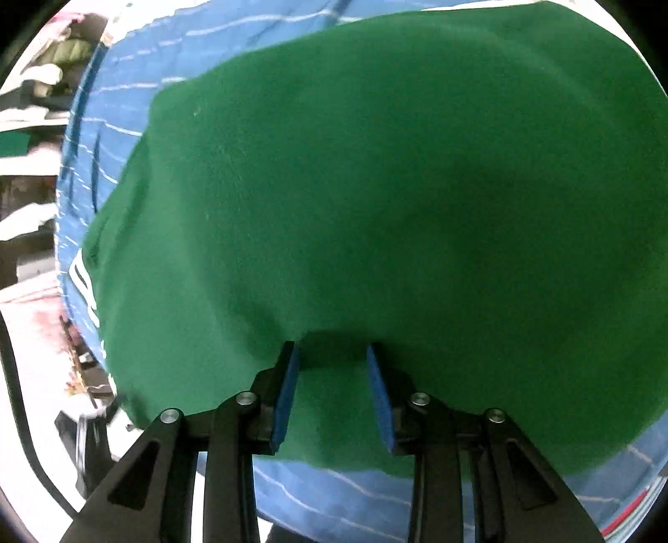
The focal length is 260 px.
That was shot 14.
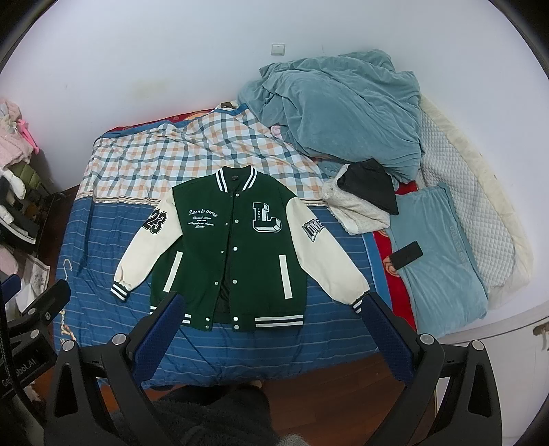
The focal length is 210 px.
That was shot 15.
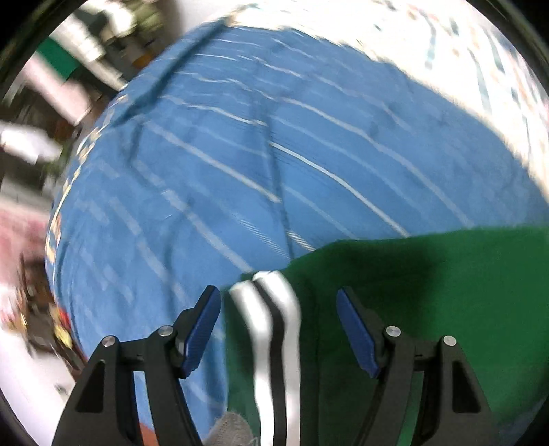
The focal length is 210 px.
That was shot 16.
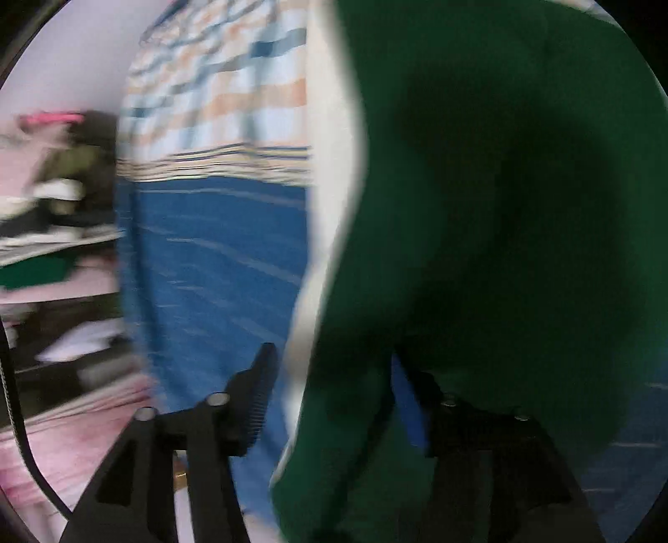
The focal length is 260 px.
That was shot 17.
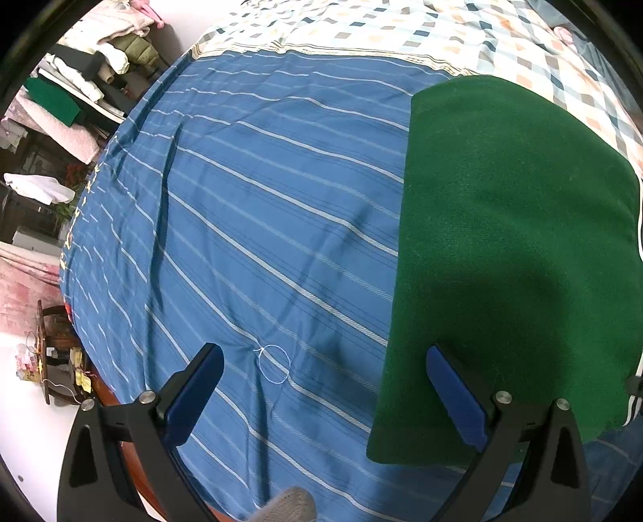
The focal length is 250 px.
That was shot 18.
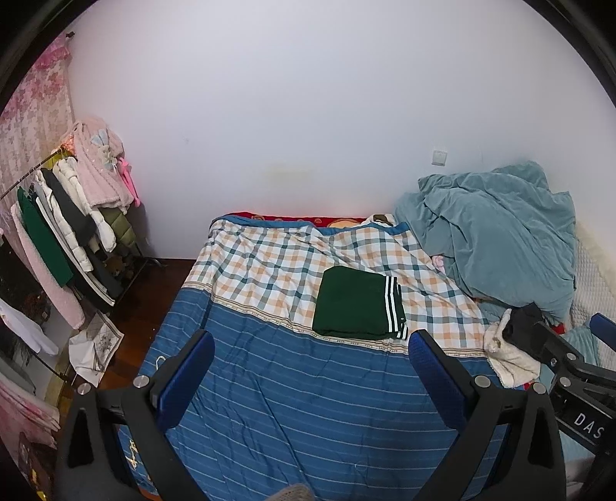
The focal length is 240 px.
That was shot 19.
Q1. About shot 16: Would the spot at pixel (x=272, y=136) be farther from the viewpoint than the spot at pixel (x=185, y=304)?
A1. Yes

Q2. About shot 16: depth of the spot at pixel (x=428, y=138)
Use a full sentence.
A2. The spot at pixel (x=428, y=138) lies at roughly 18.4 centimeters from the camera.

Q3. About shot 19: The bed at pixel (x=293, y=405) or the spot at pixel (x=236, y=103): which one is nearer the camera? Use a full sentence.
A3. When the bed at pixel (x=293, y=405) and the spot at pixel (x=236, y=103) are compared by distance to the camera, the closer is the bed at pixel (x=293, y=405).

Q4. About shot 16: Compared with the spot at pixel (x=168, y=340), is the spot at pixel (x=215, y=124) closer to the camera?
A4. No

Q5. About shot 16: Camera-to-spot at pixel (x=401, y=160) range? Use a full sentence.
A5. The picture puts the spot at pixel (x=401, y=160) at a depth of 18.3 centimeters.

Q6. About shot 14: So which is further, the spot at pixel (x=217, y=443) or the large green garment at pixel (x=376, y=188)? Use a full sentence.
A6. Of the spot at pixel (x=217, y=443) and the large green garment at pixel (x=376, y=188), the camera is farther from the large green garment at pixel (x=376, y=188).

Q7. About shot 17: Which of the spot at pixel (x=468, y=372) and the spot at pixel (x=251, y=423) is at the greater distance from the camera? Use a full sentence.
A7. Of the spot at pixel (x=468, y=372) and the spot at pixel (x=251, y=423), the one sitting further away is the spot at pixel (x=468, y=372).

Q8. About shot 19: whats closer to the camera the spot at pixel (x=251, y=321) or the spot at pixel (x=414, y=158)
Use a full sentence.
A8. Weighing the spot at pixel (x=251, y=321) against the spot at pixel (x=414, y=158) for camera distance, the nearer is the spot at pixel (x=251, y=321).

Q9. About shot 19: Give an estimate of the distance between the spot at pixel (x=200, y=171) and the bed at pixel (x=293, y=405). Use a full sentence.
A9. Measured point to point, the spot at pixel (x=200, y=171) and the bed at pixel (x=293, y=405) are 131.6 centimeters apart.

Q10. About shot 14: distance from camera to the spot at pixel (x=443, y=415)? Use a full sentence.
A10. The distance between the lens and the spot at pixel (x=443, y=415) is 6.5 centimeters.

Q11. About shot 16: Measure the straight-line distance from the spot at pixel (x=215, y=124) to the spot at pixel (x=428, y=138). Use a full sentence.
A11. The segment joining the spot at pixel (x=215, y=124) and the spot at pixel (x=428, y=138) has a length of 26.6 centimeters.

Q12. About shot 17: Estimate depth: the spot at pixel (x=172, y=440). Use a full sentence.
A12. The spot at pixel (x=172, y=440) is at a depth of 4.9 centimeters.

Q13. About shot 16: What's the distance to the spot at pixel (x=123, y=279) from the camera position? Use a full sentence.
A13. The range from the camera to the spot at pixel (x=123, y=279) is 20.2 centimeters.

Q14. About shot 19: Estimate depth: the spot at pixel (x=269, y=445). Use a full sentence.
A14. The depth of the spot at pixel (x=269, y=445) is 49.3 centimeters.

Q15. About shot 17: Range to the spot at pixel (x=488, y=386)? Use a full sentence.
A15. Relative to the camera, the spot at pixel (x=488, y=386) sits at a depth of 7.9 centimeters.

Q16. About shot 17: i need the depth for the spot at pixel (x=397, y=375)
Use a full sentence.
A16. The spot at pixel (x=397, y=375) lies at roughly 8.9 centimeters from the camera.

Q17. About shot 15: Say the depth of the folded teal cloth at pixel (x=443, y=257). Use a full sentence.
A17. From where the picture was taken, the folded teal cloth at pixel (x=443, y=257) is about 72.4 centimeters away.

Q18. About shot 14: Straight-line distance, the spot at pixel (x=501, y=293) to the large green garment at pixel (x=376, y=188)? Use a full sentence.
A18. The straight-line distance between the spot at pixel (x=501, y=293) and the large green garment at pixel (x=376, y=188) is 6.7 centimeters.

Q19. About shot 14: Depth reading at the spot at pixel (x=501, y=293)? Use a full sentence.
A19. The camera depth at the spot at pixel (x=501, y=293) is 8.9 centimeters.

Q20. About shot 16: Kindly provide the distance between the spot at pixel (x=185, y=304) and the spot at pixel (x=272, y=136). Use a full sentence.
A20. As the crow flies, the spot at pixel (x=185, y=304) to the spot at pixel (x=272, y=136) is 19.7 centimeters.

